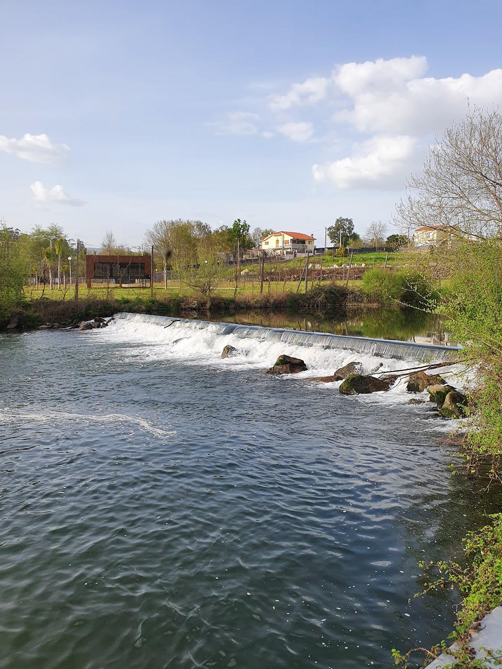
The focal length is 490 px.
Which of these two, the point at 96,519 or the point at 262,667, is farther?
the point at 96,519

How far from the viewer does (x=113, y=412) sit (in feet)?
38.3

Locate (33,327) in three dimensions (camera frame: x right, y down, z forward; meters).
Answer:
(-13.43, -0.42, 30.38)

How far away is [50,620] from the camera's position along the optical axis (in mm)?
4606

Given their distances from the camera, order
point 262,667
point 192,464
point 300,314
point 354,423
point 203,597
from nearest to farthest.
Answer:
point 262,667
point 203,597
point 192,464
point 354,423
point 300,314

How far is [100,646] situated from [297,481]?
3.94 metres

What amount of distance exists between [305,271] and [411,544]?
113ft

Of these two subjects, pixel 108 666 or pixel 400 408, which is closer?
pixel 108 666

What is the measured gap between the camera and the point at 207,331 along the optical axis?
23905 mm

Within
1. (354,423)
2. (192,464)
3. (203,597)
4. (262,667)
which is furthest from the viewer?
(354,423)

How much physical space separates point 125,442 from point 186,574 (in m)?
4.58

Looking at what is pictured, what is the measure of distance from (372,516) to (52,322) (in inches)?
1139

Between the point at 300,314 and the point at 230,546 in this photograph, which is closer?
the point at 230,546

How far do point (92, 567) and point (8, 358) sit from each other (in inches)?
642

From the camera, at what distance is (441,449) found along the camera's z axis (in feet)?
29.6

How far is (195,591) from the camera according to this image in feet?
16.4

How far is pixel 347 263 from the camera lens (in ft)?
219

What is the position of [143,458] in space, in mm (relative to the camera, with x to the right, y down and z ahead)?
(-1876, 2179, 8605)

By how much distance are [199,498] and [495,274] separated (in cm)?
542

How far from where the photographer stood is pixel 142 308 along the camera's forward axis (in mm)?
35783

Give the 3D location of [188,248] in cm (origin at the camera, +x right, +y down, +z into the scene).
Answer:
(-857, -1175, 6736)

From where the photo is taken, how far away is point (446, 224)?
14.9 metres

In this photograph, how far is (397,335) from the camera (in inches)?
975
